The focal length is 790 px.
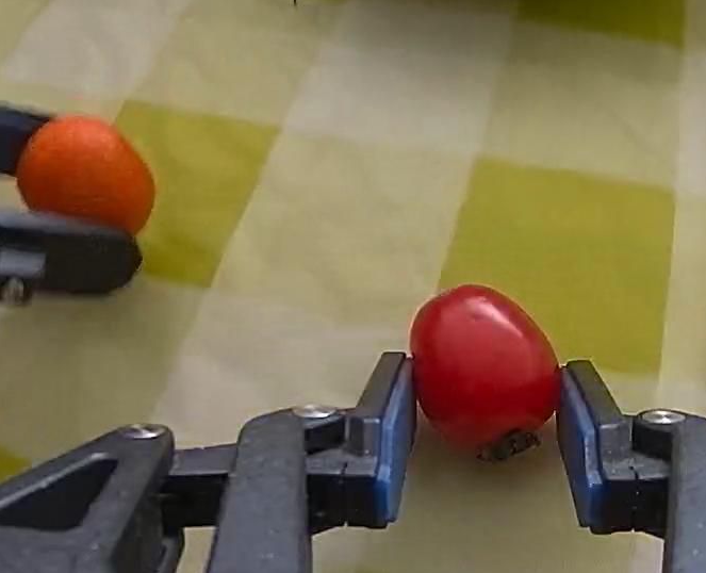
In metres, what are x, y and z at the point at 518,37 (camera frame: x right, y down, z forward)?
(0.050, -0.077, 0.233)

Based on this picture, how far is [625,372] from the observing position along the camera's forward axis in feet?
0.569

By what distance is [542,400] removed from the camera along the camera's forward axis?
0.134 m

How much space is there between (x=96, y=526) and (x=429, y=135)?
6.49 inches

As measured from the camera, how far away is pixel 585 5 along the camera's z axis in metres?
0.236

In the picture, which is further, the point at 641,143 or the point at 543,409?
the point at 641,143

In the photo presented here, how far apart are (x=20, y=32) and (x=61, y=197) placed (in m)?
0.125

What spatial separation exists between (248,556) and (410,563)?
0.096 meters

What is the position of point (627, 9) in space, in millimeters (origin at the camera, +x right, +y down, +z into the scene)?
(87, -89, 233)

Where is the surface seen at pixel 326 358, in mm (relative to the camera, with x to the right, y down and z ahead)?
(-6, 17, 187)

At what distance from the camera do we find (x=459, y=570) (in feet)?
0.513

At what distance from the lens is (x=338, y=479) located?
3.95 inches

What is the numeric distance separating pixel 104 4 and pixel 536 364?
0.213 meters

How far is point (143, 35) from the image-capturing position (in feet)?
0.836

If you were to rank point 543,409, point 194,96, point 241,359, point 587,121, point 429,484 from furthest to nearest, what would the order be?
point 194,96 > point 587,121 > point 241,359 > point 429,484 > point 543,409

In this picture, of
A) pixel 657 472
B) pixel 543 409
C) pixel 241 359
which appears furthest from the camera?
pixel 241 359

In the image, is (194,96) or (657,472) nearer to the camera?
(657,472)

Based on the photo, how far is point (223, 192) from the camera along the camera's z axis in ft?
0.713

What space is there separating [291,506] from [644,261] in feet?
0.446

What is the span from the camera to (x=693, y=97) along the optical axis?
21.1 centimetres

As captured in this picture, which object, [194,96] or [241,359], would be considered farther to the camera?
[194,96]

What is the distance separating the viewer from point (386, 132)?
0.220m

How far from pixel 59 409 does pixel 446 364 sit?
0.105 m
